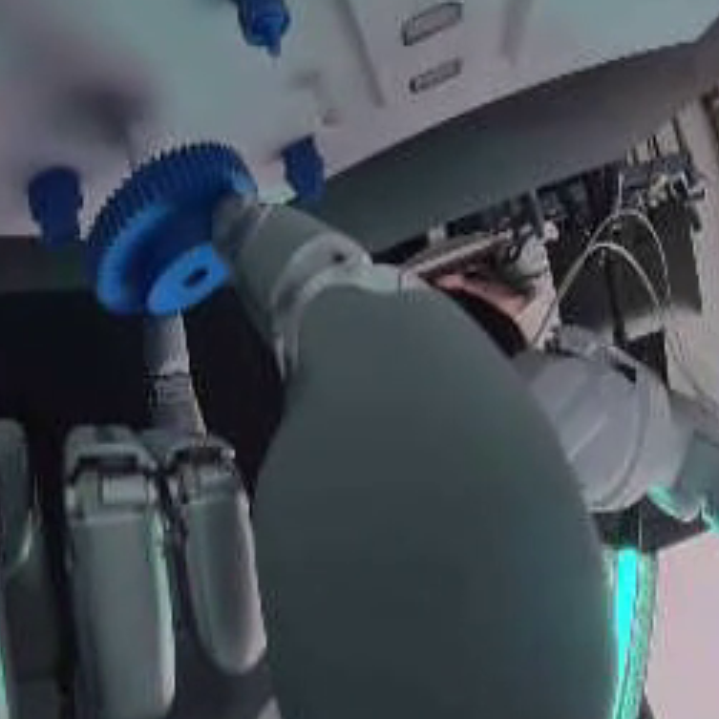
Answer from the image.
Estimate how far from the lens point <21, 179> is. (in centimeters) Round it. 10 cm
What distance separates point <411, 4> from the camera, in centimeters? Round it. 11 cm
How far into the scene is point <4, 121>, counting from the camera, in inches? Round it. 3 in
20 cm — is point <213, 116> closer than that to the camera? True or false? true
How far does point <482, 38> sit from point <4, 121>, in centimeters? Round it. 18 cm
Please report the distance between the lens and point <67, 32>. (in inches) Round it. 3 in
